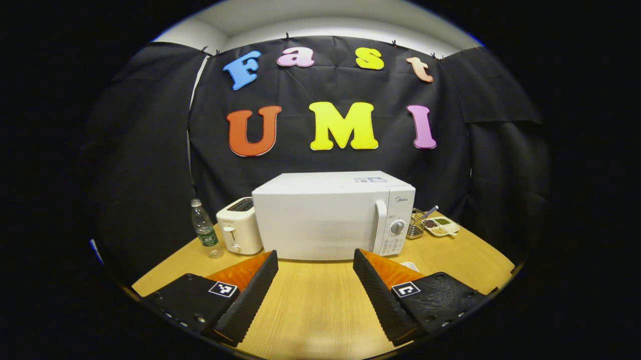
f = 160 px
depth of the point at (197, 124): 24.8 in
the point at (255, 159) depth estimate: 29.4 in
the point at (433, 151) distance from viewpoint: 27.8 in
